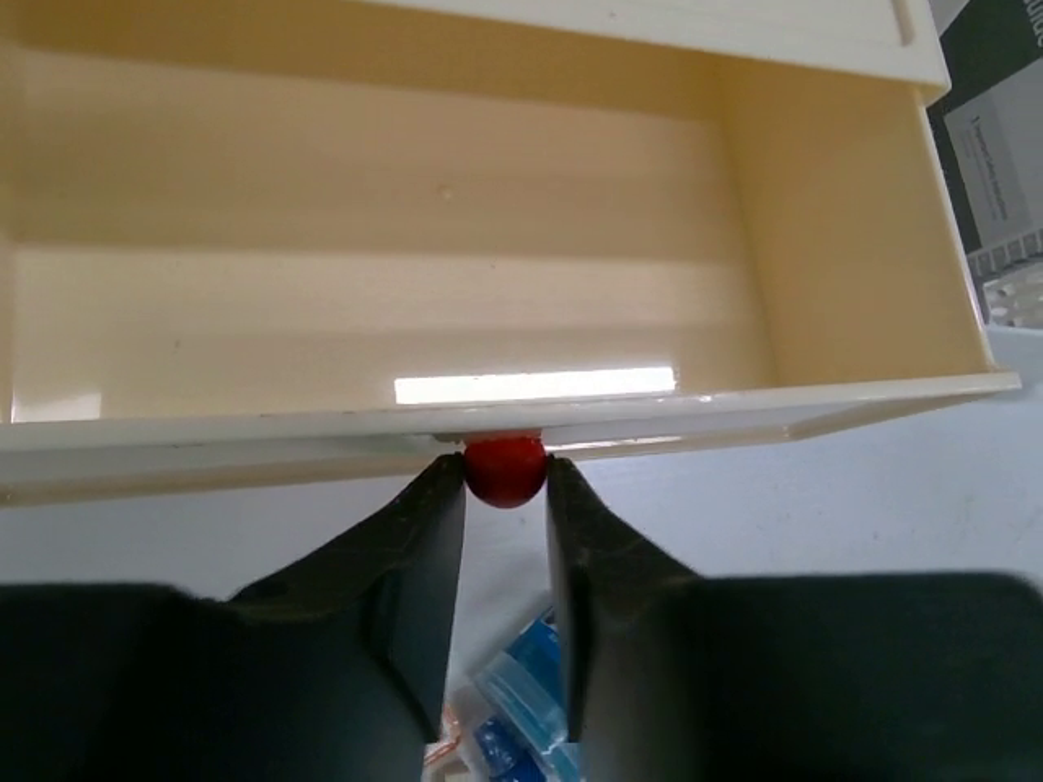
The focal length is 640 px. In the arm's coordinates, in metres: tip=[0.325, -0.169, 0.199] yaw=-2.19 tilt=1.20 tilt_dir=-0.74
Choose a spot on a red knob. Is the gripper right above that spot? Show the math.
Red knob: pixel (506, 468)
Going straight down, the gripper lands at: (501, 469)
Gap right in the picture ≈ -0.001 m
Gap up in the picture ≈ -0.001 m
Picture right, in the arm's axes = (cos(yaw), sin(yaw)) = (cos(-2.19), sin(-2.19)) = (-0.580, -0.814)
Picture up, in the arm's axes = (-sin(yaw), cos(yaw)) = (0.814, -0.580)
Move = gap right × picture right + gap up × picture up = -0.001 × (-0.580, -0.814) + (-0.001) × (0.814, -0.580) = (0.000, 0.001) m
Goal = tip + move = (0.325, -0.169) + (0.000, 0.001) = (0.325, -0.168) m
Distance to move = √(0.000² + 0.001²) = 0.001 m
Lined up (within 0.02 m)? 0.001 < 0.02, so yes
